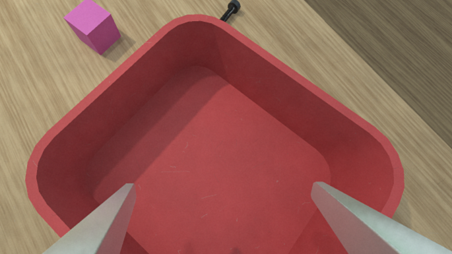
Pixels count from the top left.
Q: how far should the hand go to the side and up or down to be in front of the bolt
Give it in cm. Roughly is fine.
A: 3 centimetres right / 11 centimetres up
Q: The spot at x=300, y=203, relative to the gripper: left side or right side?
A: right
Q: How much left-right adjustment before the fingers are lined up with the cube in cm? Roughly is fine.
A: 12 centimetres left
